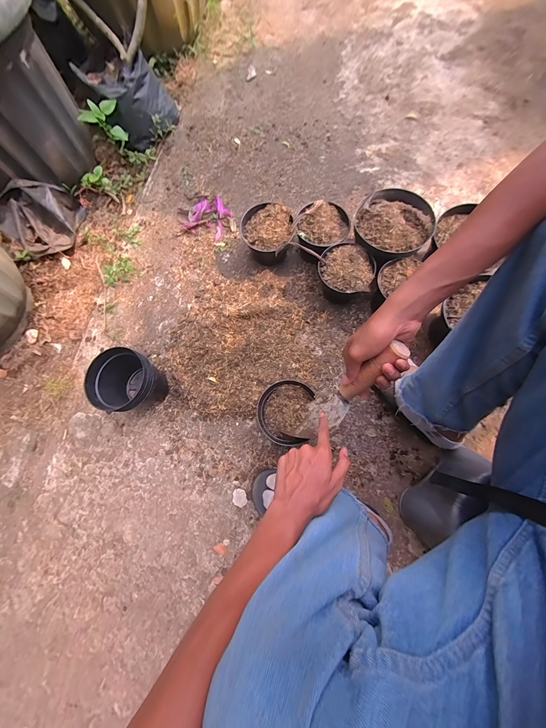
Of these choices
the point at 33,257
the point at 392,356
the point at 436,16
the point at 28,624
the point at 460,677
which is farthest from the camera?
the point at 436,16

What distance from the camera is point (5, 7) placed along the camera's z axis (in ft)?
1.635

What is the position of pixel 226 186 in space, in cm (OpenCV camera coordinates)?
(-14.6, -55.5, 80.1)

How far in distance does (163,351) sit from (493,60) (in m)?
1.451

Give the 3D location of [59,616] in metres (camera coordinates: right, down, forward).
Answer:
(-0.442, 0.523, 0.529)

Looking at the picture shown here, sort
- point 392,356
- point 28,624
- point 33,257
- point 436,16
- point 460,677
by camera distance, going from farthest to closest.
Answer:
point 436,16, point 33,257, point 28,624, point 392,356, point 460,677

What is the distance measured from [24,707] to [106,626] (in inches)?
8.09

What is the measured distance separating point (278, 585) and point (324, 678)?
87 millimetres

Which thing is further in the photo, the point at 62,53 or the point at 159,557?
the point at 62,53

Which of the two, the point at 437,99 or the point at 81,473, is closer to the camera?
the point at 81,473

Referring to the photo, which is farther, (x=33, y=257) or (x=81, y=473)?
(x=33, y=257)

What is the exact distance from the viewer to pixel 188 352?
1.981 feet

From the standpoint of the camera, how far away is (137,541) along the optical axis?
55.6 centimetres

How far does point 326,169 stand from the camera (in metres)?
0.804

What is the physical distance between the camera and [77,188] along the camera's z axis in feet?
2.616

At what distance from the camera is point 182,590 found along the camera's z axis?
1.754ft

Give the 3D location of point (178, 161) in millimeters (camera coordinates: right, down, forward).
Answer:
(-308, -658, 832)

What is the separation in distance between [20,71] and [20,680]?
1304mm

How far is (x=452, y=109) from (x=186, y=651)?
1.385m

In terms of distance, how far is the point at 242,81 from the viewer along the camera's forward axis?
2.974 ft

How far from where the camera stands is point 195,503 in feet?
1.860

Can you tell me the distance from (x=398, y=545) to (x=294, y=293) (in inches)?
24.95

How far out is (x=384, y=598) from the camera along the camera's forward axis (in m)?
0.194
